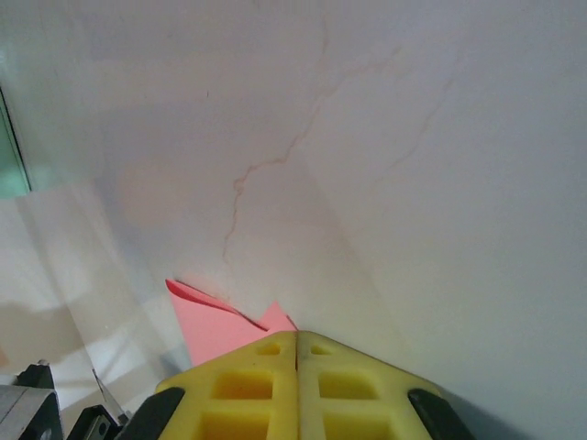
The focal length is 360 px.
Compute the norm of the vector from the spot at pixel x=27, y=335 to the spot at pixel x=340, y=131. Measure in mm. Number only. 795
Let me check the distance from the spot at pixel x=585, y=151 to the spot at pixel x=129, y=81. Measure in mm. Number only. 126
If I'm looking through this camera, how far away is the spot at pixel x=27, y=335? Measure in mm. Number only. 647
Distance of the spot at pixel x=112, y=179 from the lens? Measure in mm. Number only. 175
